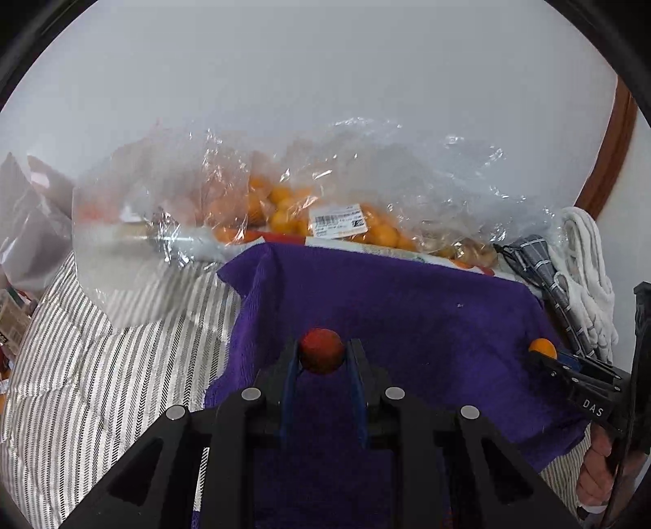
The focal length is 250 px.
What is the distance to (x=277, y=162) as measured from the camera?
266 millimetres

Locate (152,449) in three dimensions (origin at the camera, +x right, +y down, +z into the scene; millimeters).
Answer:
(-51, 49, 49)

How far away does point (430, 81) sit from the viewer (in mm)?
220

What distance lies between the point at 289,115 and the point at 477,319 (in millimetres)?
314

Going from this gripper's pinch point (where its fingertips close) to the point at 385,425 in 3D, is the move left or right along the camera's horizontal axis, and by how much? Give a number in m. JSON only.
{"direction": "right", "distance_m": 0.020}

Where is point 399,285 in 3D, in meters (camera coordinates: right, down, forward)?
(0.069, 0.003, 0.218)

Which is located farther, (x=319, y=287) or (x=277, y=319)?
(x=319, y=287)

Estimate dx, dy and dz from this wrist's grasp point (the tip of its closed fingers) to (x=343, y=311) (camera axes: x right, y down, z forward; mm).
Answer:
(16, -12, 66)

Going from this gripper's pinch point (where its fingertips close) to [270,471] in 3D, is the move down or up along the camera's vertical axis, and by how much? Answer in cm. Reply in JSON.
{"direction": "down", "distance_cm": 6.2}

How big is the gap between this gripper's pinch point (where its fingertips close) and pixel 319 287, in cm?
7.3

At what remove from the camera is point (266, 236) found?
212 millimetres

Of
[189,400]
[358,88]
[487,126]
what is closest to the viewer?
[189,400]

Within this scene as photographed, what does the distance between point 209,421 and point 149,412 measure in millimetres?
92

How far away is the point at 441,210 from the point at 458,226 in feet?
0.11

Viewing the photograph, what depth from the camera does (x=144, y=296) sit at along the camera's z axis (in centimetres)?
17.1

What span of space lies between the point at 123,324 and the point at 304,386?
149mm

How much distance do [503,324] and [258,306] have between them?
0.852 ft

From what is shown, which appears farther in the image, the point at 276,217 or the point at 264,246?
the point at 276,217

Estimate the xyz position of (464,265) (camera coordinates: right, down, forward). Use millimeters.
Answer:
(166, -19, 259)

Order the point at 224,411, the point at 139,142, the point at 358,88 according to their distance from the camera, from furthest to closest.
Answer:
1. the point at 358,88
2. the point at 139,142
3. the point at 224,411

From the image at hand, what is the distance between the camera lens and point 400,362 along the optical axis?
17.8cm

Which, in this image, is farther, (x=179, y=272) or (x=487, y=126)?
(x=487, y=126)

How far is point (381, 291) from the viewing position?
8.37 inches

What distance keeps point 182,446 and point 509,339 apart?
296 mm

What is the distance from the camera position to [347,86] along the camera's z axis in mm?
228

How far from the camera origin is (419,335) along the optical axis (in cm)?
20.1

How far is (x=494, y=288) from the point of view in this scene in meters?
0.24
